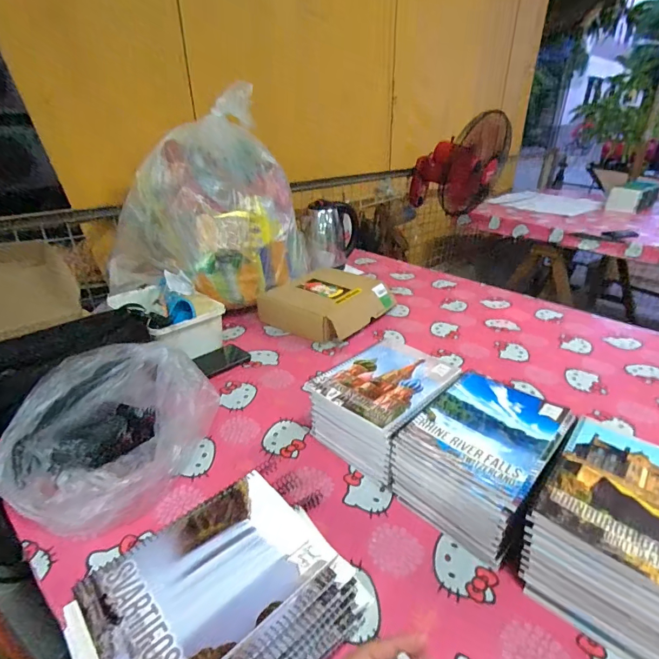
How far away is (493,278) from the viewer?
2.359 meters

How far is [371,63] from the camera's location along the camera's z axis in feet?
5.957

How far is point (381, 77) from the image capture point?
1876 mm

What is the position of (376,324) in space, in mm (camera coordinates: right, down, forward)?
(119, -13, 1021)

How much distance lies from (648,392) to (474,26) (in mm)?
2279

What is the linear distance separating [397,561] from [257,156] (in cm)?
99.2

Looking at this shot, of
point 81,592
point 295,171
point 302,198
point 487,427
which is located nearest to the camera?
point 81,592

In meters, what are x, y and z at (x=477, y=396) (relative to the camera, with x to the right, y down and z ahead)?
(0.210, 0.096, 0.573)

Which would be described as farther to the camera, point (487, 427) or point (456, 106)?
point (456, 106)

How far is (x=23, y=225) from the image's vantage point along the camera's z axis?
39.35 inches

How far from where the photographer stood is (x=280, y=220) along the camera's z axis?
106.5 centimetres

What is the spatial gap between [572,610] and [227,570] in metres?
0.362

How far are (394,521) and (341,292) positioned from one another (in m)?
0.610

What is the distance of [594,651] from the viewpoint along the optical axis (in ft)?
1.299

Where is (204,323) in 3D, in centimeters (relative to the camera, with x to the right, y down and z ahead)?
(-25.3, -1.2, 84.5)

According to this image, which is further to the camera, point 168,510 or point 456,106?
point 456,106

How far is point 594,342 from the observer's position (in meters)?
0.952

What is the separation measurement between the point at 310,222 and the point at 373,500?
941mm

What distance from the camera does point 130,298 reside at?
97.4 cm

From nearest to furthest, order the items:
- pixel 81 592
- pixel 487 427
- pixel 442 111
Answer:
pixel 81 592 → pixel 487 427 → pixel 442 111

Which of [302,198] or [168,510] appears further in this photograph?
[302,198]

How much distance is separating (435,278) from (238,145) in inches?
27.53

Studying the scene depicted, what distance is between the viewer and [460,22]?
83.48 inches
